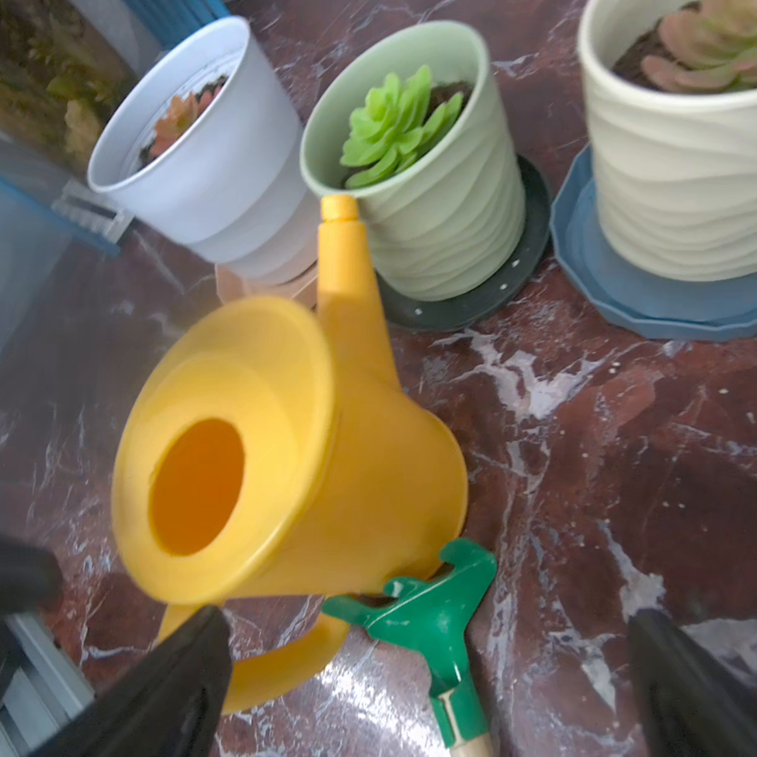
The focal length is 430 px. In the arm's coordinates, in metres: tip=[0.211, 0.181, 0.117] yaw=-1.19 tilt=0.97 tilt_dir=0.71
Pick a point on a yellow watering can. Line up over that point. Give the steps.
Yellow watering can: pixel (291, 479)
Going straight down, the gripper lands at: (537, 610)
Gap right in the image ≈ -0.038 m
Gap up in the image ≈ 0.032 m
Image right, in the arm's axes = (cos(yaw), sin(yaw)) = (cos(-1.19), sin(-1.19)) = (0.372, -0.928)
Image up, in the arm's axes = (-sin(yaw), cos(yaw)) = (0.928, 0.372)
Move = gap right × image right + gap up × image up = -0.038 × (0.372, -0.928) + 0.032 × (0.928, 0.372) = (0.016, 0.047) m
Target = tip + move = (0.211, 0.181) + (0.016, 0.047) = (0.227, 0.228) m
Length of the move = √(0.016² + 0.047²) = 0.050 m
Already lined up (within 0.02 m)? 0.050 ≥ 0.02, so no
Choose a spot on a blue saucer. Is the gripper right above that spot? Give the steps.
Blue saucer: pixel (665, 308)
Going straight down, the gripper lands at: (537, 610)
Gap right in the image ≈ 0.075 m
Gap up in the image ≈ 0.124 m
Image right, in the arm's axes = (cos(yaw), sin(yaw)) = (cos(-1.19), sin(-1.19)) = (0.372, -0.928)
Image up, in the arm's axes = (-sin(yaw), cos(yaw)) = (0.928, 0.372)
Move = gap right × image right + gap up × image up = 0.075 × (0.372, -0.928) + 0.124 × (0.928, 0.372) = (0.143, -0.023) m
Target = tip + move = (0.211, 0.181) + (0.143, -0.023) = (0.354, 0.158) m
Length of the move = √(0.143² + (-0.023)²) = 0.145 m
Lined up (within 0.02 m)? 0.145 ≥ 0.02, so no
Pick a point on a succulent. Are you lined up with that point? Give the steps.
Succulent: pixel (737, 43)
Going straight down, the gripper lands at: (537, 610)
Gap right in the image ≈ 0.103 m
Gap up in the image ≈ 0.164 m
Image right, in the arm's axes = (cos(yaw), sin(yaw)) = (cos(-1.19), sin(-1.19)) = (0.372, -0.928)
Image up, in the arm's axes = (-sin(yaw), cos(yaw)) = (0.928, 0.372)
Move = gap right × image right + gap up × image up = 0.103 × (0.372, -0.928) + 0.164 × (0.928, 0.372) = (0.191, -0.035) m
Target = tip + move = (0.211, 0.181) + (0.191, -0.035) = (0.402, 0.146) m
Length of the move = √(0.191² + (-0.035)²) = 0.194 m
Lined up (within 0.02 m)? 0.194 ≥ 0.02, so no
